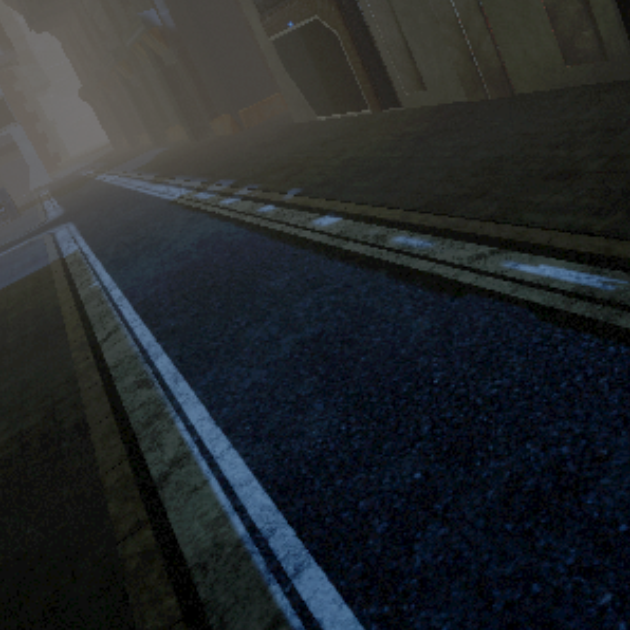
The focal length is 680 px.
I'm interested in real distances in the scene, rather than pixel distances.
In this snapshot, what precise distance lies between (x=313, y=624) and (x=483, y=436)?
1.59 meters

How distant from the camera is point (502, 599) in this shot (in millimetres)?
3767

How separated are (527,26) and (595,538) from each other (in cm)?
1075

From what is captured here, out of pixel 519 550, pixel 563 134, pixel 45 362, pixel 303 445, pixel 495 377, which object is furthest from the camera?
pixel 45 362

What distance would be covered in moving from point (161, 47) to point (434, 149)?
24410 mm

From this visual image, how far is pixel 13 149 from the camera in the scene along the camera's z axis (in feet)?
205

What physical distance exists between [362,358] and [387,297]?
3.84 ft

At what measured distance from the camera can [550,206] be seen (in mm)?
7587

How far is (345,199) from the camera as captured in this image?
11.8m

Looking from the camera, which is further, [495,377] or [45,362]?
[45,362]

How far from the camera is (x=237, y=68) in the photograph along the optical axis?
3005cm

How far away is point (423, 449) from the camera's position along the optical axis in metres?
5.06

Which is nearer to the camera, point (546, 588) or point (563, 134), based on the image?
point (546, 588)

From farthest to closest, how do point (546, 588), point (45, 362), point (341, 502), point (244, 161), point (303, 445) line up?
point (244, 161), point (45, 362), point (303, 445), point (341, 502), point (546, 588)

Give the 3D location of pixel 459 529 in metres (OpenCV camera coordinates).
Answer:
(0.86, 1.21, 4.28)

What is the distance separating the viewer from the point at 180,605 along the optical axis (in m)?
4.90

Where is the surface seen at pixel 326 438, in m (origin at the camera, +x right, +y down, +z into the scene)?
(0.10, 0.94, 5.74)

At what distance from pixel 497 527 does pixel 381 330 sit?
2983mm

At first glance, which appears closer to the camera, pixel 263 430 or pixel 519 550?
pixel 519 550

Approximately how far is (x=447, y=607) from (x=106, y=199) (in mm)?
27769

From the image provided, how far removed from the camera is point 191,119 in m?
35.2

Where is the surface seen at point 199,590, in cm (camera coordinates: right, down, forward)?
(-75, 175, 496)

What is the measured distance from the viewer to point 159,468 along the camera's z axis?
261 inches
